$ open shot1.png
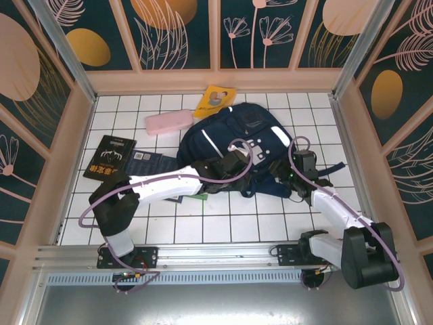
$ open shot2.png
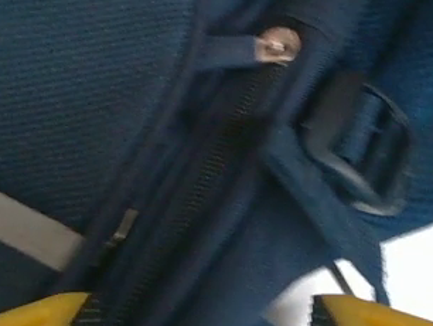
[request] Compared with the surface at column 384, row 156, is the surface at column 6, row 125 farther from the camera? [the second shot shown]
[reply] nope
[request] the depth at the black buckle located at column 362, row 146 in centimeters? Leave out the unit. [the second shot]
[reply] 16.7
